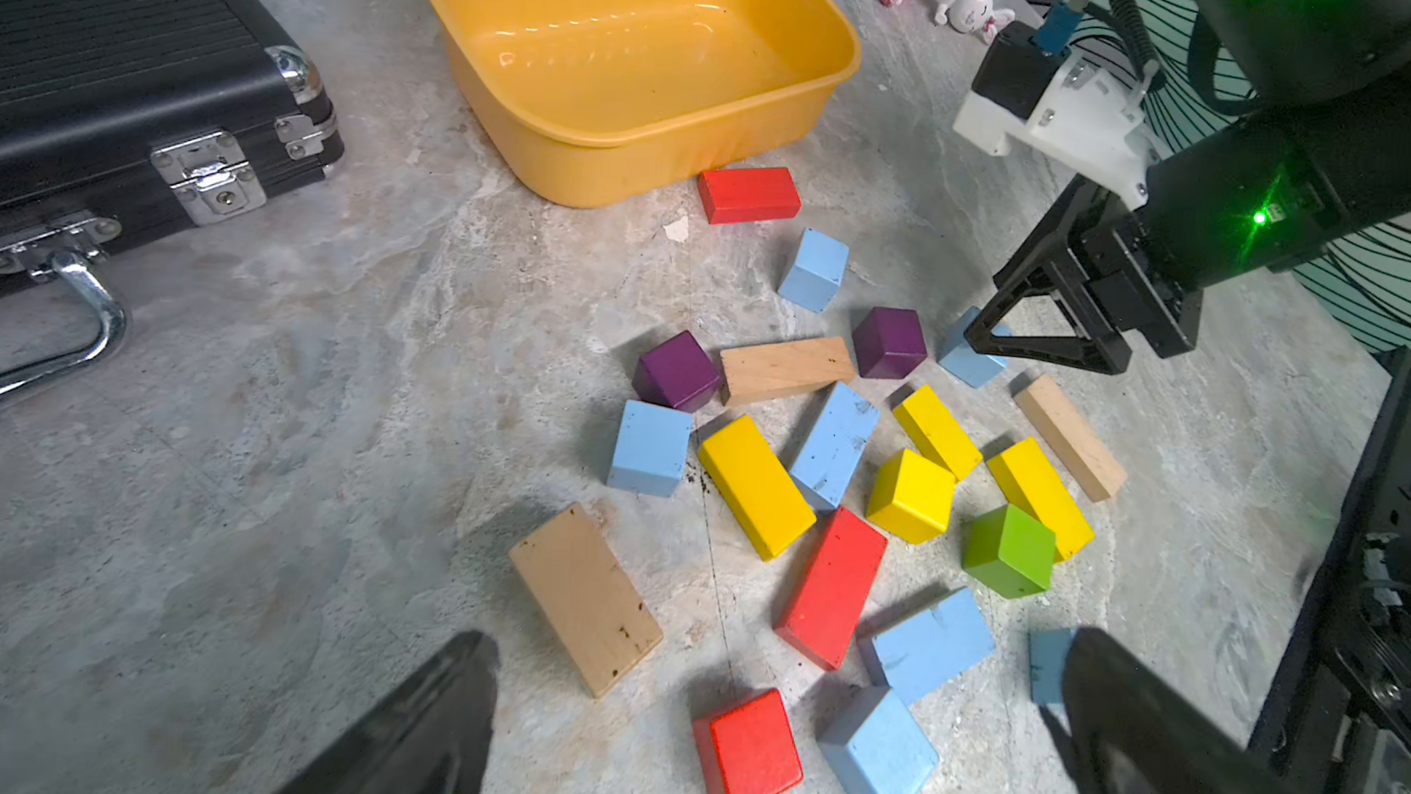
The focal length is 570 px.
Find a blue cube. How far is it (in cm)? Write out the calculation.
Position in the image: (882, 757)
Edges: (840, 781), (920, 729)
Size in pixels = √((920 - 840)² + (781 - 729)²) = 95 px
True size ≈ 3.7 cm
Depth = focal length · true size / size in pixels = 570 · 3.7 / 95 = 22.2 cm
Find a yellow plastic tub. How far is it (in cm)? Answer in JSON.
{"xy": [650, 46], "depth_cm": 40.7}
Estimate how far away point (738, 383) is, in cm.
29.1
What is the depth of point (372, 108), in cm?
31.1
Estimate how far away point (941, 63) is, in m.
0.54
